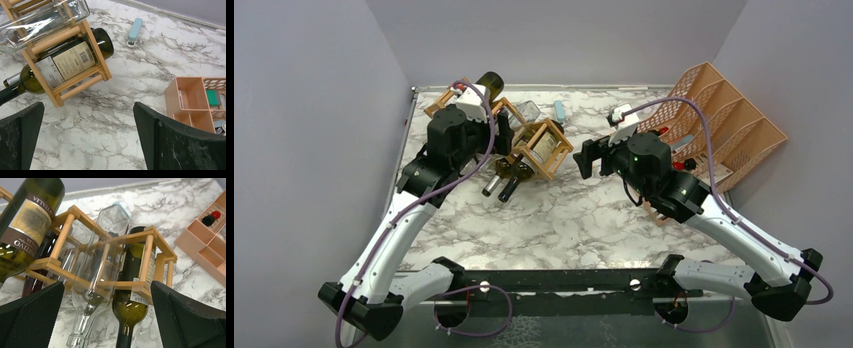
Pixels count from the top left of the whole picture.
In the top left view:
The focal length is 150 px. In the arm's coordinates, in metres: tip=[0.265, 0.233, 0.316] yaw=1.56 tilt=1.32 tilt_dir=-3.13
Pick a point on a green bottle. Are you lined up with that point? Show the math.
Green bottle: at (65, 65)
Where the gripper would land if lowered straight down: (103, 139)
Offset right in the image ~ -0.065 m
Offset up in the image ~ 0.126 m
Image right, in the arm's axes = (cos(yaw), sin(yaw)) = (cos(1.56), sin(1.56)) = (0.011, 1.000)
Image up, in the arm's axes = (-sin(yaw), cos(yaw)) = (-1.000, 0.011)
Move = offset right * image right + offset up * image up = -0.065 * (0.011, 1.000) + 0.126 * (-1.000, 0.011) = (-0.127, -0.064) m
New position = tip + move = (0.265, 0.233) + (-0.127, -0.064) = (0.138, 0.169) m
Distance to move = sqrt((-0.127)**2 + (-0.064)**2) = 0.142 m
Lined up (within 0.02 m)? 0.142 >= 0.02, so no
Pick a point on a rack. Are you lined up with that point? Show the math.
Rack: at (60, 35)
Where the gripper would land if lowered straight down: (103, 139)
Offset right in the image ~ -0.063 m
Offset up in the image ~ 0.154 m
Image right, in the arm's axes = (cos(yaw), sin(yaw)) = (cos(1.56), sin(1.56)) = (0.011, 1.000)
Image up, in the arm's axes = (-sin(yaw), cos(yaw)) = (-1.000, 0.011)
Move = offset right * image right + offset up * image up = -0.063 * (0.011, 1.000) + 0.154 * (-1.000, 0.011) = (-0.155, -0.061) m
New position = tip + move = (0.265, 0.233) + (-0.155, -0.061) = (0.110, 0.172) m
Distance to move = sqrt((-0.155)**2 + (-0.061)**2) = 0.167 m
Lined up (within 0.02 m)? 0.167 >= 0.02, so no
